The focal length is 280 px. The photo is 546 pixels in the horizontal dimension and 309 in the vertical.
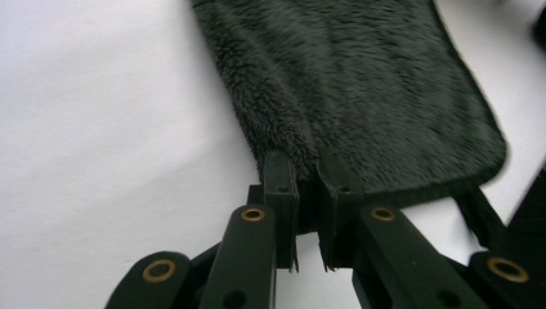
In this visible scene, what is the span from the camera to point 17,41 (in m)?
0.119

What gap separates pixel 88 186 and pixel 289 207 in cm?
8.2

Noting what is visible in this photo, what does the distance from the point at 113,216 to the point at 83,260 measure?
0.017 metres

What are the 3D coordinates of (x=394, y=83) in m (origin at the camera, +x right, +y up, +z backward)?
(0.069, 0.041, -0.158)

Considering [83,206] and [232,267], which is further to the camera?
[83,206]

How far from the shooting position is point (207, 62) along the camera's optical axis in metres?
0.137

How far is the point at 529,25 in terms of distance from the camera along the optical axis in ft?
0.789

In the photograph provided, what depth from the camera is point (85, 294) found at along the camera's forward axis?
0.312ft

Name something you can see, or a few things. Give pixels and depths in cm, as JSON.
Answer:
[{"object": "white tabletop", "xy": [95, 129], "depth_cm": 11.5}, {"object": "dark fleecy cloth", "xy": [361, 83], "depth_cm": 14.8}]

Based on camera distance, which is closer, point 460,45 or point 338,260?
point 338,260

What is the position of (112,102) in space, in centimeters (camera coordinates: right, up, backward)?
(-7.0, 2.3, -12.1)

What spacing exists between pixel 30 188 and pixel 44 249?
2.3 cm

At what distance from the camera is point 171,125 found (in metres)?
0.124

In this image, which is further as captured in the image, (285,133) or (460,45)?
(460,45)

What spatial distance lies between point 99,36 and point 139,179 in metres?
0.073

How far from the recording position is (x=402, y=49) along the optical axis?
0.168 m

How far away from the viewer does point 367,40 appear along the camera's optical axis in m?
0.163

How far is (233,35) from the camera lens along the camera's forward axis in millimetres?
131
